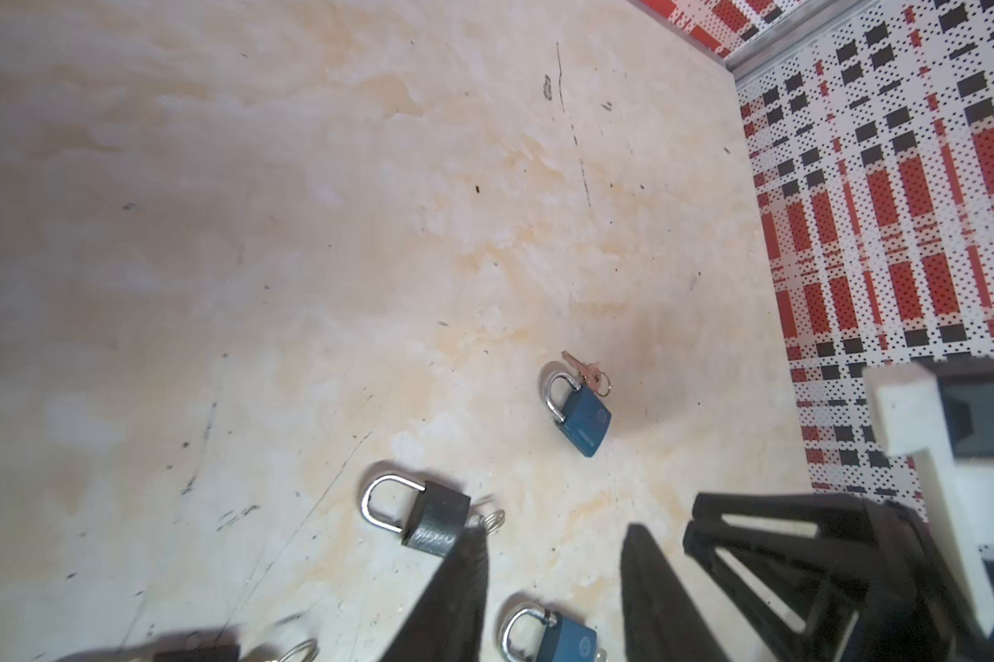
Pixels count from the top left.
How far to the side of the end effector does the dark padlock at [439, 517] lie? A rough figure will do. Don't use digits.
Left by sixty millimetres.
tcp to the dark padlock at [439, 517] along the approach axis, how far
A rough figure will do. Don't use digits.
Ninety-seven millimetres.
